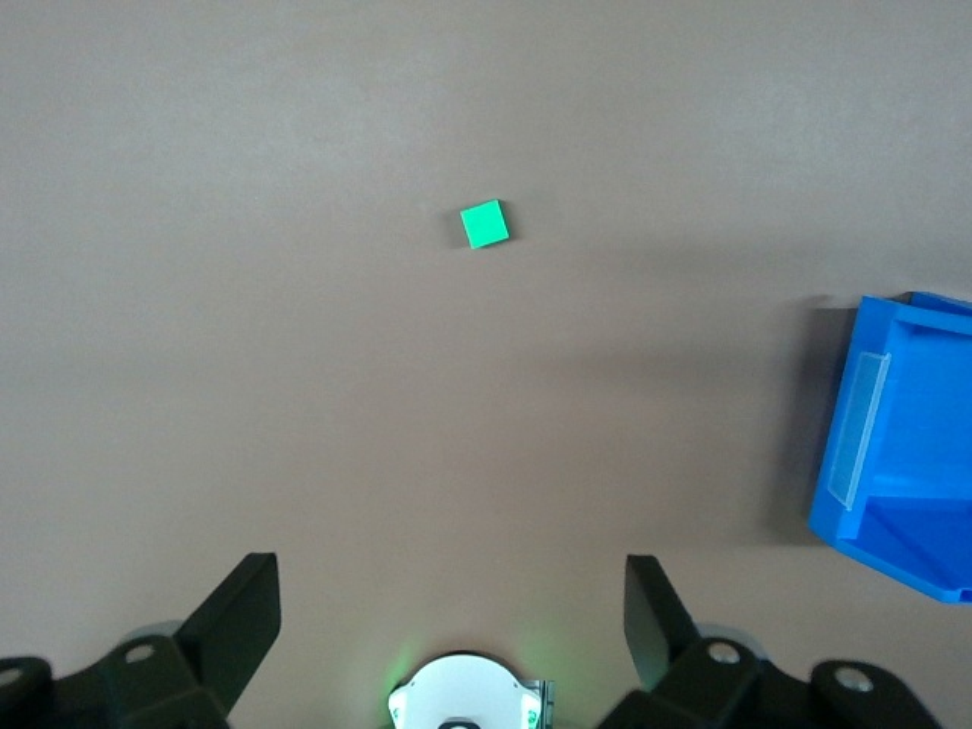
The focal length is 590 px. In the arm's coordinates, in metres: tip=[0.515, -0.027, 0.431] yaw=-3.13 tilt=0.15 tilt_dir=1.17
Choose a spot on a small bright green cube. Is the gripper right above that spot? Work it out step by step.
Small bright green cube: at (483, 224)
Spot straight below the gripper: (504, 337)
Error right in the image ~ -0.015 m
Error up in the image ~ 0.109 m
Image right, in the arm's axes = (cos(yaw), sin(yaw)) = (cos(-3.13), sin(-3.13)) = (-1.000, -0.012)
Image up, in the arm's axes = (-sin(yaw), cos(yaw)) = (0.012, -1.000)
Move = error right * image right + error up * image up = -0.015 * (-1.000, -0.012) + 0.109 * (0.012, -1.000) = (0.016, -0.109) m
New position = tip + move = (0.515, -0.027) + (0.016, -0.109) = (0.531, -0.136) m
Length of the move = sqrt(0.016**2 + (-0.109)**2) = 0.110 m
Lined up (within 0.02 m)? 0.110 >= 0.02, so no
